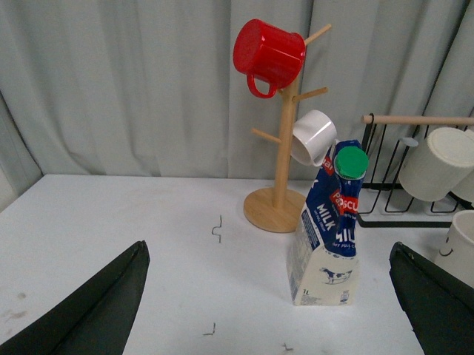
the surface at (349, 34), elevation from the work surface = 291 millimeters
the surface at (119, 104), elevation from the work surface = 171 millimeters
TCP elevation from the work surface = 261 millimeters
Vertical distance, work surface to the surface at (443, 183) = 102 millimeters
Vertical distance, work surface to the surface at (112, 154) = 62 millimeters
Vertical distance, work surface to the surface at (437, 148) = 156 millimeters
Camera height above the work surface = 333 millimeters
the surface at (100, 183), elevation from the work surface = 0 millimeters
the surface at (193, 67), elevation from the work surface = 235 millimeters
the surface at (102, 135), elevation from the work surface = 107 millimeters
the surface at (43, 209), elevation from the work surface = 0 millimeters
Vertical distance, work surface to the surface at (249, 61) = 267 millimeters
